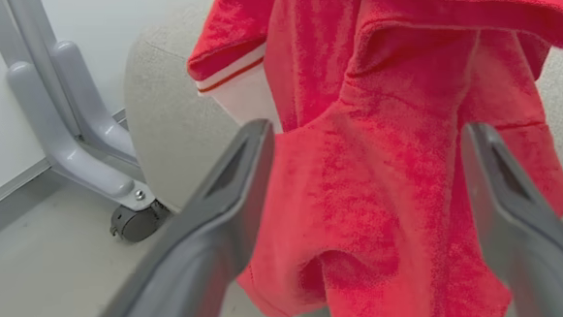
**Is the distance from the camera to the spot at 178,85 smaller than the distance from the camera to the spot at 47,271?
A: No B: Yes**
B

**camera to the spot at 77,49 distance pls
A: 1.14 meters B: 0.77 meters**
B

**How far away from the viewer does the spot at 82,229 sit?
A: 0.56 meters B: 0.40 meters C: 1.11 meters D: 0.79 meters**
D

**Depth estimate for the spot at 86,42, please.
A: 0.38 meters B: 0.79 meters**
B

